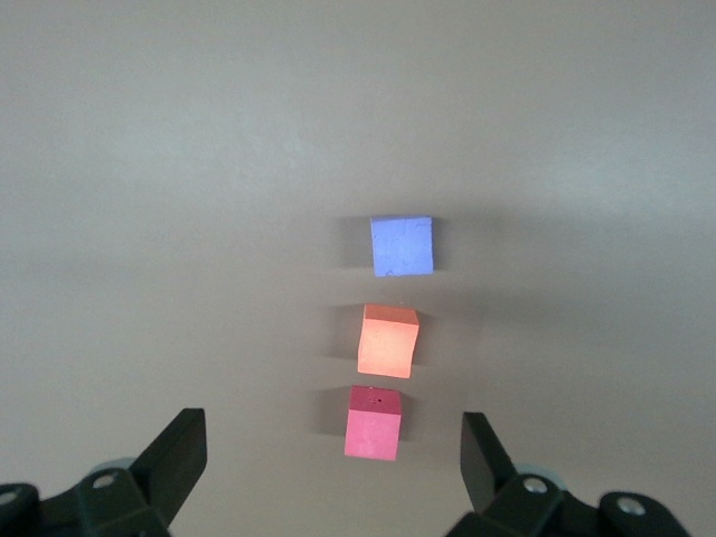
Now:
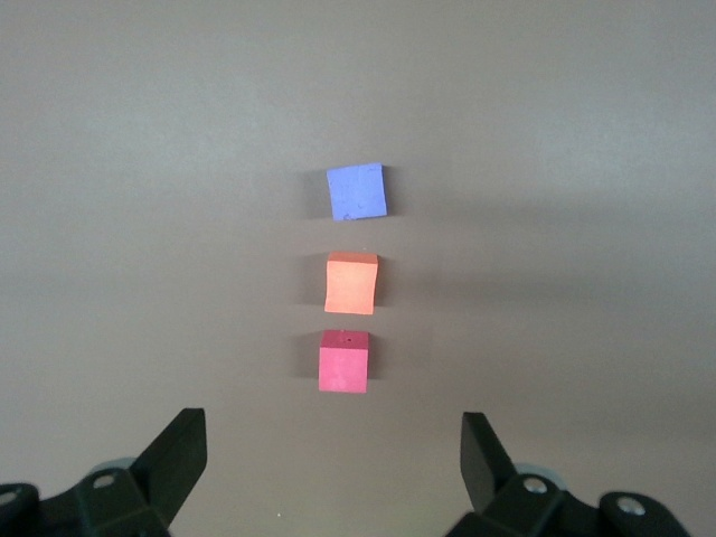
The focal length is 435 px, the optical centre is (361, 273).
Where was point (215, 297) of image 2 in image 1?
[236, 343]
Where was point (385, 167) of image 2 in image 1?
[434, 220]
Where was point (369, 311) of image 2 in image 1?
[406, 375]
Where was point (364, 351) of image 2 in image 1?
[396, 416]
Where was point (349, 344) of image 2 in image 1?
[380, 406]
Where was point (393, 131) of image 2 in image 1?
[442, 180]
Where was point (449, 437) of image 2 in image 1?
hidden
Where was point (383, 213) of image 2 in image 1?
[429, 271]
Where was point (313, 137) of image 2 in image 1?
[356, 181]
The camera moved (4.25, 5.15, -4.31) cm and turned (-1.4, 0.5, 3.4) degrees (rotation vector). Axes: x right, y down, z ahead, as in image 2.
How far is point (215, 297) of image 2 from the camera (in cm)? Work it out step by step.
In image 1: (236, 343)
Lens distortion: small
With the camera's turn undone = (236, 343) rotated by (1.4, -0.5, -3.4) degrees = (236, 340)
Disparity in y = 340 - 297 = 43 px
Pixels from centre = 340 - 273 = 67 px
Depth = (focal length · move down - pixels from centre · move ahead) / disparity = (435 · 5.15 - 67 · (-4.31)) / 43 = (2240.25 - (-288.77)) / 43 = 2529.02 / 43 = 58.8 cm
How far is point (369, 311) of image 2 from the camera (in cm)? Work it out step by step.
In image 1: (406, 375)
Lens distortion: small
With the camera's turn undone = (406, 375) rotated by (1.4, -0.5, -3.4) degrees = (408, 361)
Disparity in y = 361 - 311 = 50 px
Pixels from centre = 361 - 273 = 88 px
Depth = (focal length · move down - pixels from centre · move ahead) / disparity = (435 · 5.15 - 88 · (-4.31)) / 50 = (2240.25 - (-379.28)) / 50 = 2619.53 / 50 = 52.4 cm
